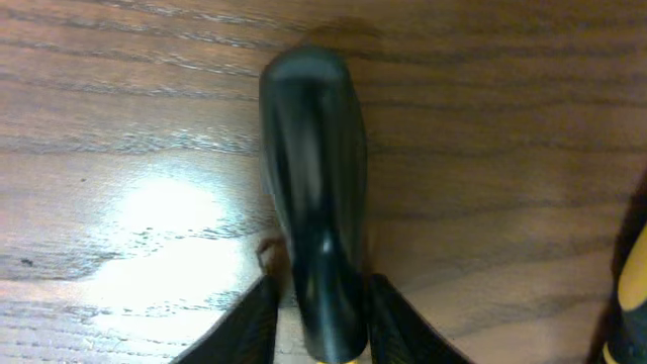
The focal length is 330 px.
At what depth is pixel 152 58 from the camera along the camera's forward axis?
0.078m

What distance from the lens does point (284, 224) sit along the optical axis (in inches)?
3.07

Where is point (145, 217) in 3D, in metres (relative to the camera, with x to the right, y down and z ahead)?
(-0.049, 0.010, 0.090)

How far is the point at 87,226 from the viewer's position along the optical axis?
91 mm

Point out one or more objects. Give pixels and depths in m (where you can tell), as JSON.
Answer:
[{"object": "yellow-and-black handle", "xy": [632, 293]}, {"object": "black screwdriver handle", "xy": [313, 182], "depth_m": 0.071}]

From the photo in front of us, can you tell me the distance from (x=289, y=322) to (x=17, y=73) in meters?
0.097

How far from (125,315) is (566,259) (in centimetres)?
13.5

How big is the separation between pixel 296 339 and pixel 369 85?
0.262ft

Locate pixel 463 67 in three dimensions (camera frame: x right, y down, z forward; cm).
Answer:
(3.5, -2.8, 8.1)

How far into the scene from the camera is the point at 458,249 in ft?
0.314

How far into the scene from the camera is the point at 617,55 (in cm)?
8.1

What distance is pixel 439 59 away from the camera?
8.0 cm

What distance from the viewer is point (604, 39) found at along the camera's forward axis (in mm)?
80

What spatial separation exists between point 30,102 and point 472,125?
0.112 m

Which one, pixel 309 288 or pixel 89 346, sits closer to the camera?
pixel 309 288

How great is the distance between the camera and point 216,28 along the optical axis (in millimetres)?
77

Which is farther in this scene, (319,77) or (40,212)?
(40,212)
